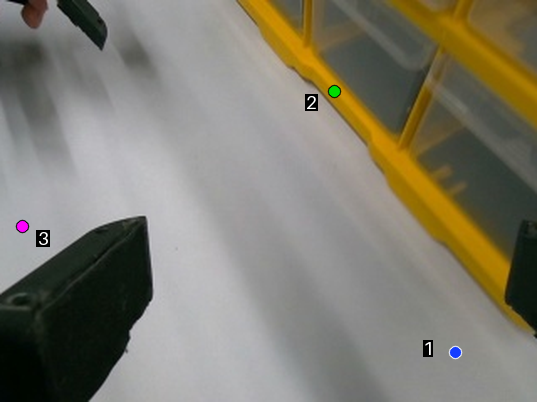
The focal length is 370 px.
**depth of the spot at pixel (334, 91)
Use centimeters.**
27.3 centimeters

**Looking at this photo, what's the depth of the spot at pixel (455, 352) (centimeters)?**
20.1 centimeters

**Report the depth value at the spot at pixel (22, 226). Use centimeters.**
25.3 centimeters

